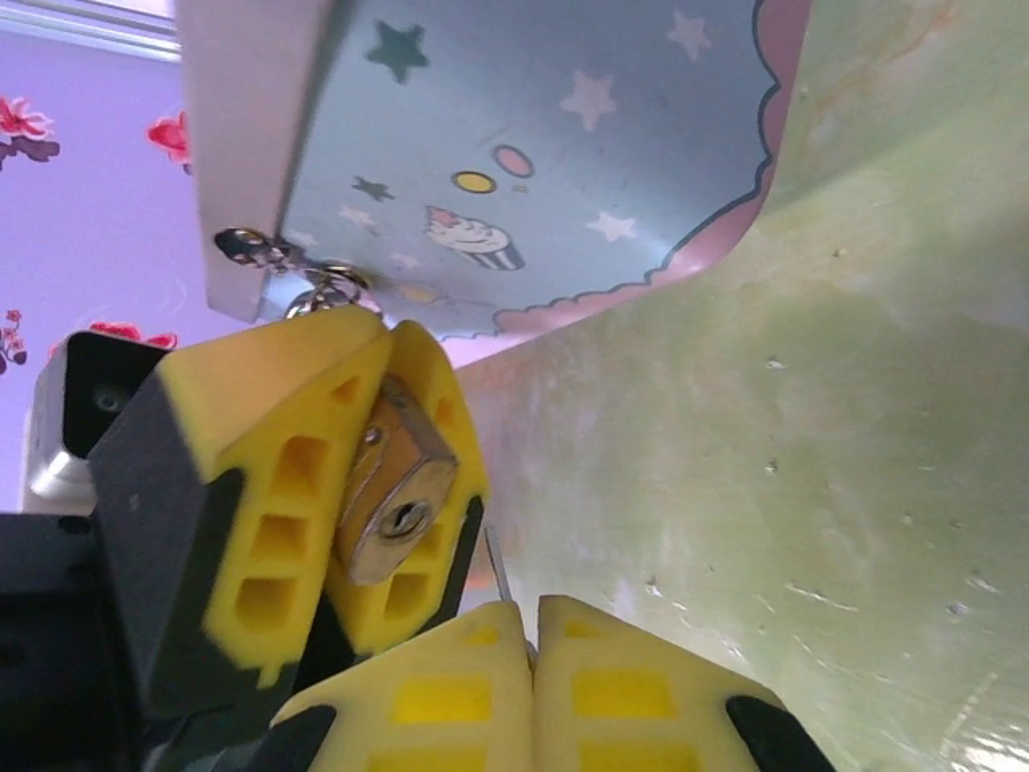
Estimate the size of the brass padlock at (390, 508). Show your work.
Real span ≈ 3.3 cm
Edges: (362, 586), (426, 413)
Apparent span = √((426 − 362)² + (586 − 413)²) = 184 px
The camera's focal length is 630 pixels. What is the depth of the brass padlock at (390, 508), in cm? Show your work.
Distance from the camera = focal length × real span ÷ apparent span = 630 × 3.3 ÷ 184 = 11.3 cm
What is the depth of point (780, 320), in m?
0.13
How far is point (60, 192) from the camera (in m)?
0.67
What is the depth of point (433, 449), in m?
0.10
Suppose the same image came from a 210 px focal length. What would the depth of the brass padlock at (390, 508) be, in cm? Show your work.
Distance from the camera = focal length × real span ÷ apparent span = 210 × 3.3 ÷ 184 = 3.8 cm
